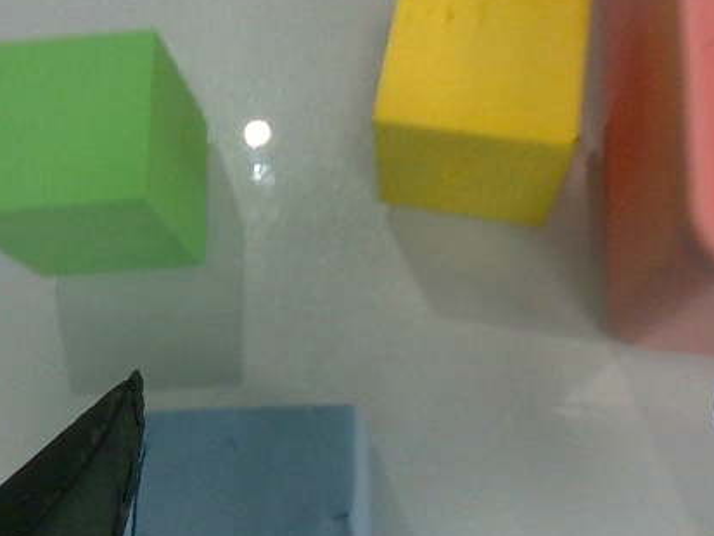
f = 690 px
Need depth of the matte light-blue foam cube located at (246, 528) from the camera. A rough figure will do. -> about 17 cm
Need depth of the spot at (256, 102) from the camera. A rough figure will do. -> about 28 cm
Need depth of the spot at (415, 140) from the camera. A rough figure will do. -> about 21 cm
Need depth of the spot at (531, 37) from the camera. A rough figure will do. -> about 20 cm
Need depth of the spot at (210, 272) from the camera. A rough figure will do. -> about 26 cm
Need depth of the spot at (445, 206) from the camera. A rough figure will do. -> about 25 cm
